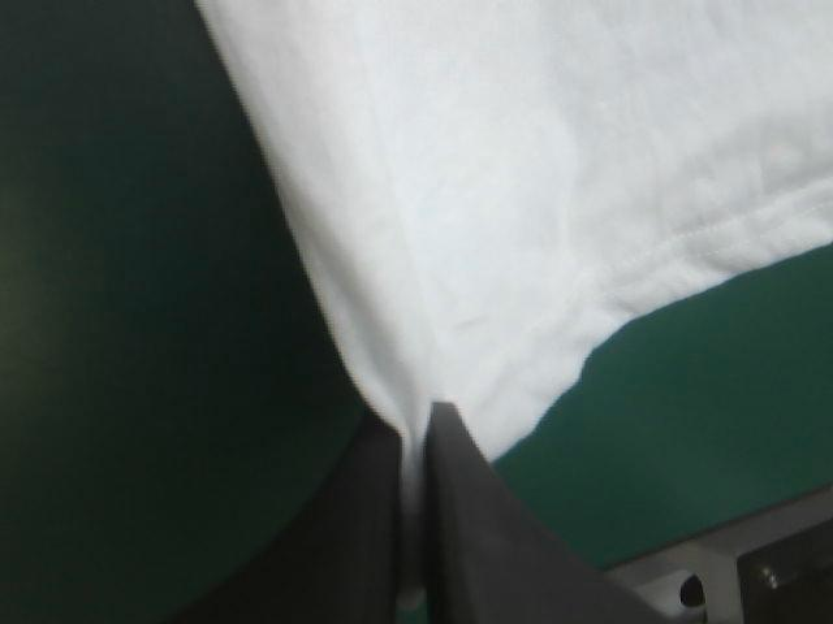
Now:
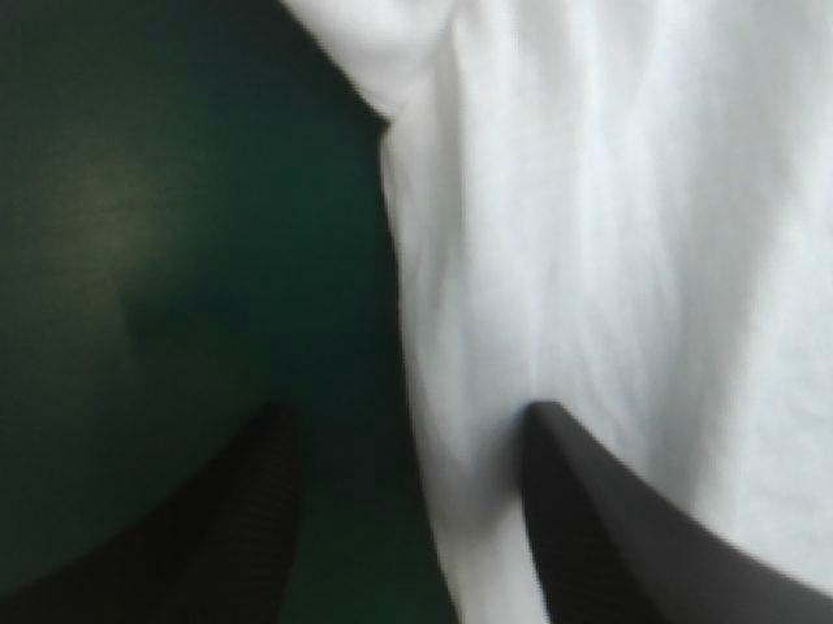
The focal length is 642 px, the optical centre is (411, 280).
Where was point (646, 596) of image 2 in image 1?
on the gripper
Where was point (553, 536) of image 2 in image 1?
on the gripper
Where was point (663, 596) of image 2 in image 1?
on the gripper
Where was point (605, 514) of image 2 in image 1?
on the gripper
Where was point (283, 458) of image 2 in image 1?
on the gripper
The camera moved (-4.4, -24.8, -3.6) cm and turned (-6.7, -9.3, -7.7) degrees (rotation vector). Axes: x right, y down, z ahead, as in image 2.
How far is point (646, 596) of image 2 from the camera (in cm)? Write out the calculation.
Match in image 1: it moves with the camera, so can't triangulate
Estimated depth ~ 6.4 cm
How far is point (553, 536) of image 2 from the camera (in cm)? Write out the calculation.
Match in image 1: it moves with the camera, so can't triangulate
Estimated depth ~ 9.9 cm
